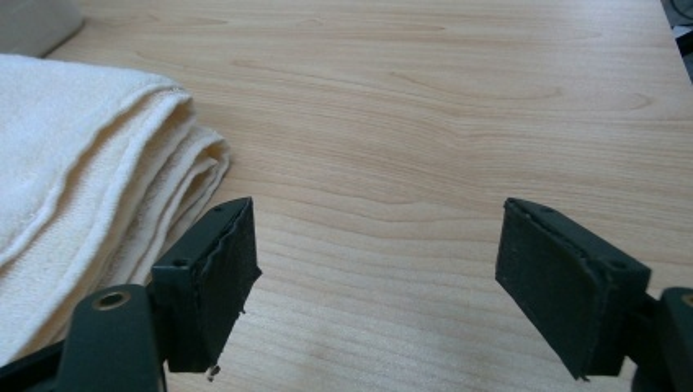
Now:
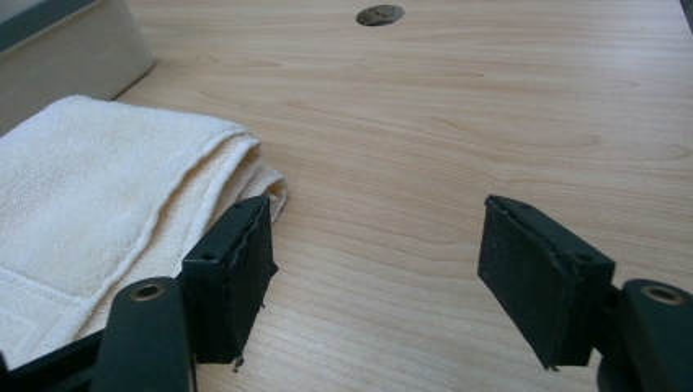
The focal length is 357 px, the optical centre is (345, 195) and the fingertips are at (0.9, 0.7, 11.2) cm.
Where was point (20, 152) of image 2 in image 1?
out of view
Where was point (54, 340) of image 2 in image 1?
out of view
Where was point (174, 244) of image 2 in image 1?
[85, 213]
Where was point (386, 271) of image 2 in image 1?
[338, 236]
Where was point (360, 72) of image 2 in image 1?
[313, 28]
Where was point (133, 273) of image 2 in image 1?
[33, 249]
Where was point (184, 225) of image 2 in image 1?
[97, 191]
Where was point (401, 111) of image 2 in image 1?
[356, 68]
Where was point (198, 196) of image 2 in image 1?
[115, 158]
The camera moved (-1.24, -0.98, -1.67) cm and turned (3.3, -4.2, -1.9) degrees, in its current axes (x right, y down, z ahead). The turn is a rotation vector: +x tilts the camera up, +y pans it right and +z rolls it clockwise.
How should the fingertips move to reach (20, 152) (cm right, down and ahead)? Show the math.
Same point in image 1: out of view, so can't triangulate
Depth by eye ≈ 18.5 cm
Right of the camera ≈ -17.1 cm
Down from the camera ≈ -2.2 cm
Offset = (right, down, depth) − fingertips = (-17.1, -2.2, 18.5) − (0.9, 0.7, 11.2) = (-18.0, -2.9, 7.3) cm
Is that point where the fingertips would close? no
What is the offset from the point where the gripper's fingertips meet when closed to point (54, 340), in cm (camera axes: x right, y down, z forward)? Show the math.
Same point in image 1: out of view, so can't triangulate
Depth by eye ≈ 13.2 cm
Right of the camera = (x − centre x) × depth / focal length = (54 − 345) × 13.2 / 357 = -10.8 cm
Down from the camera = (y − centre y) × depth / focal length = (340 − 195) × 13.2 / 357 = 5.4 cm
Offset = (right, down, depth) − fingertips = (-10.8, 5.4, 13.2) − (0.9, 0.7, 11.2) = (-11.7, 4.7, 2.0) cm
Is that point where the fingertips would close? no
